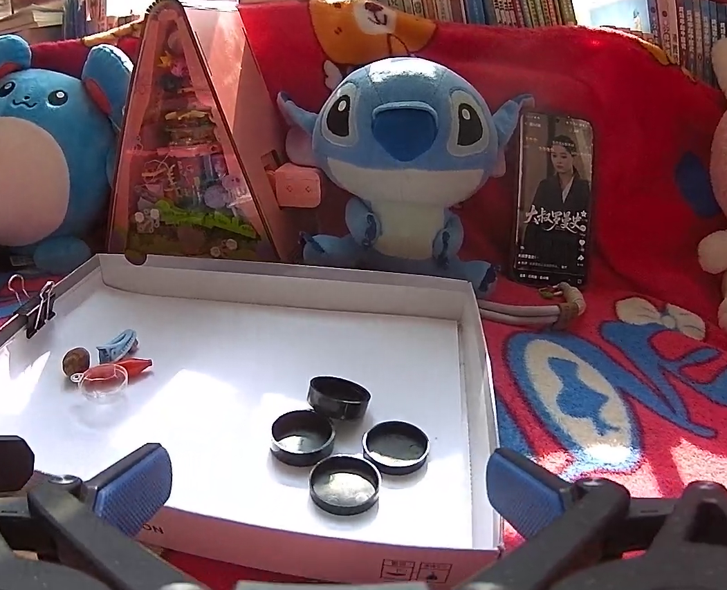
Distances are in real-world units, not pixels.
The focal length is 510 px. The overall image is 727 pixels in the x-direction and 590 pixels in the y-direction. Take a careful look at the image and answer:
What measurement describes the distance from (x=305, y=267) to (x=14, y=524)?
314mm

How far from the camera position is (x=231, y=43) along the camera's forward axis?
1.339 feet

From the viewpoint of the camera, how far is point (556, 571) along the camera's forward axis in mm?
60

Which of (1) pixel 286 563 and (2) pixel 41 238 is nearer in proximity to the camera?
(1) pixel 286 563

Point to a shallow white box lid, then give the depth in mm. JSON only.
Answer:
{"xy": [481, 368], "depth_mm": 282}

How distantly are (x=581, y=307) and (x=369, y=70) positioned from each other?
0.814 feet

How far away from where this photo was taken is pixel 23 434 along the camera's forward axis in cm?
24.1

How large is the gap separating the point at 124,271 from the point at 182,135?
0.127 m

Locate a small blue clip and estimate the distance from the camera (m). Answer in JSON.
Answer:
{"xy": [115, 343], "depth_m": 0.309}

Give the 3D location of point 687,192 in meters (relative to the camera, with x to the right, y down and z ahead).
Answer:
(0.330, -0.108, 0.444)

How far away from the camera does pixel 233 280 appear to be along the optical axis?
38.5 centimetres

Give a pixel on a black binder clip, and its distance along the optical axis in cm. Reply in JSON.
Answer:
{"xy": [39, 310], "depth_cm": 30.8}

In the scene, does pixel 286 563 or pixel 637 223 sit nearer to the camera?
pixel 286 563

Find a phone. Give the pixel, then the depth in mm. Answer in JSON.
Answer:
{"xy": [555, 195], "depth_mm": 450}

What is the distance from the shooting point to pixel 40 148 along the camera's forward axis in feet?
1.263

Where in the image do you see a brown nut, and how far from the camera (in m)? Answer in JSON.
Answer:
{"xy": [75, 360], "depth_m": 0.286}

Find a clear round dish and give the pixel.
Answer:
[105, 383]

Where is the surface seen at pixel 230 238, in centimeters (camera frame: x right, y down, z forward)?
(-11.4, -5.0, 43.5)

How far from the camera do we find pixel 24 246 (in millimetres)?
432

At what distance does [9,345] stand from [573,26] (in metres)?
0.554

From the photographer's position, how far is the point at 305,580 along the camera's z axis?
0.615ft

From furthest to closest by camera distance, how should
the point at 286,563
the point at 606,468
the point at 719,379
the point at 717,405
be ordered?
the point at 719,379 > the point at 717,405 > the point at 606,468 > the point at 286,563

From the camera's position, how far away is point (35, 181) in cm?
39.1
